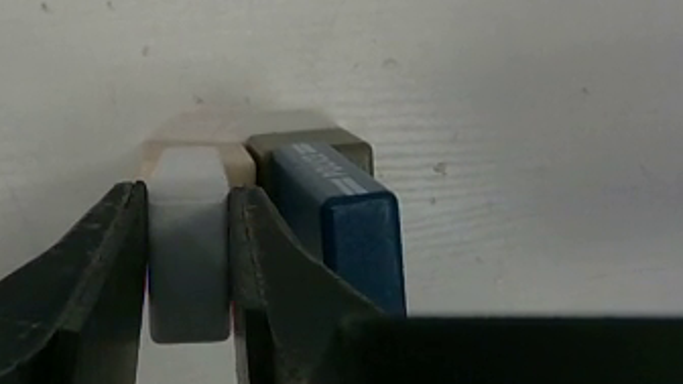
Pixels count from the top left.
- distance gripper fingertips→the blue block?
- around 1.2 inches
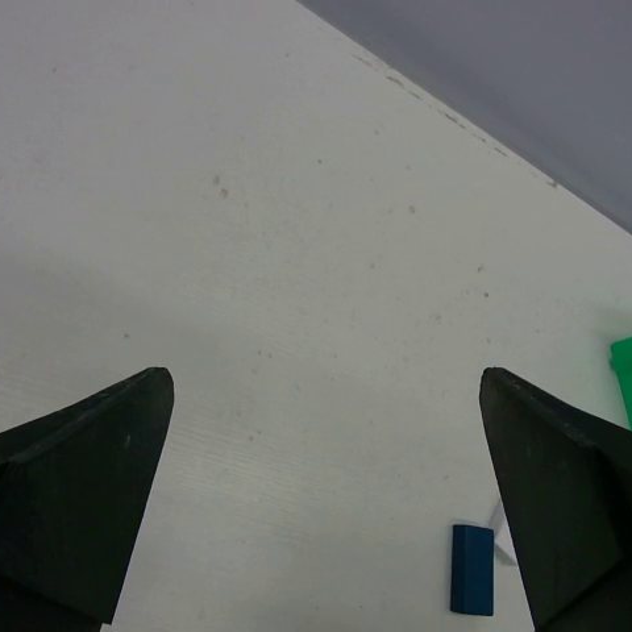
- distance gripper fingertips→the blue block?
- around 11.6 inches
